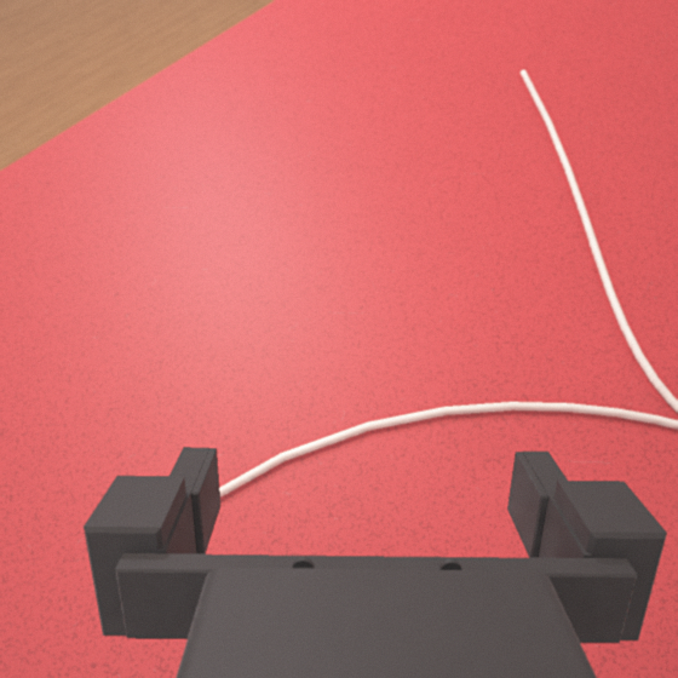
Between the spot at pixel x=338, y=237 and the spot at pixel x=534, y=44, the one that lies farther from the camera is the spot at pixel x=534, y=44.
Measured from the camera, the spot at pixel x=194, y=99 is 52 centimeters away.
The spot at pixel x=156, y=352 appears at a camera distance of 36 centimeters.
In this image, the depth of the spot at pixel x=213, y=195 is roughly 45 centimeters.
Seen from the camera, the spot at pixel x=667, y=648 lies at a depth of 26 centimeters.
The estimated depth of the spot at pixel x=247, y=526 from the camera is 30 centimeters.
